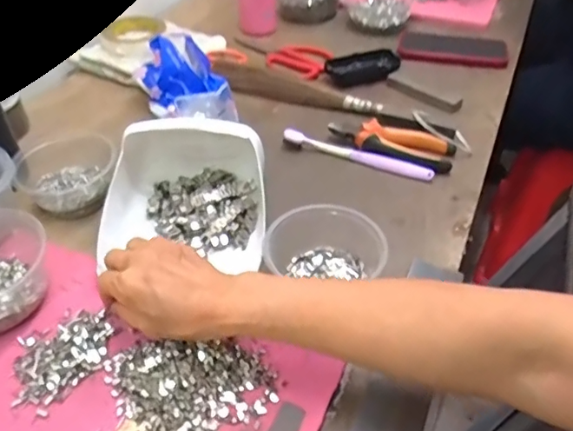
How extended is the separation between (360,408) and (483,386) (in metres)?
0.110

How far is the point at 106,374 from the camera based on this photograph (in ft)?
1.378

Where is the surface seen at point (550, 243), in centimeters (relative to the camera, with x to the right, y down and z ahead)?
(38.3, 4.1, 77.5)

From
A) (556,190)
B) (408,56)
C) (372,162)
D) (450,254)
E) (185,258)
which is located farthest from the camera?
(556,190)

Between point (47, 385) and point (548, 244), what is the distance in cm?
68.2

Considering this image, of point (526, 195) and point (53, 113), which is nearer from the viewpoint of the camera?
point (53, 113)

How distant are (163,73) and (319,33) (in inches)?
14.94

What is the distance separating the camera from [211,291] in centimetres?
39.9

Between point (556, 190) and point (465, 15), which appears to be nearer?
point (465, 15)

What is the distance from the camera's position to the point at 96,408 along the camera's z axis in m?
0.403

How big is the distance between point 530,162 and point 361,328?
4.057 feet

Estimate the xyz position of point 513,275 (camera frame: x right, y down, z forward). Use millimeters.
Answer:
(360, 96, 848)

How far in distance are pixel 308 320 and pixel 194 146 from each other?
0.292m

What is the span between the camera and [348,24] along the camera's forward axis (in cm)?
92.1

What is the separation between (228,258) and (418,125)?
30.0 cm

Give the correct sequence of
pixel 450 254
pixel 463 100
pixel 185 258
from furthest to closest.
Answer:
pixel 463 100
pixel 450 254
pixel 185 258

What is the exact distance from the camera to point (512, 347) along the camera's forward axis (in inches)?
12.25

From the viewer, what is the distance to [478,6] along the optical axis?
969 millimetres

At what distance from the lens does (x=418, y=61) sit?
0.803m

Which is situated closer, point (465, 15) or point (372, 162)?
point (372, 162)

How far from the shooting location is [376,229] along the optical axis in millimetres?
481

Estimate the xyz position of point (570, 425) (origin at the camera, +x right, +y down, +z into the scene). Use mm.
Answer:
(166, 122, 312)

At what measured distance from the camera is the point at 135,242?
1.483 ft
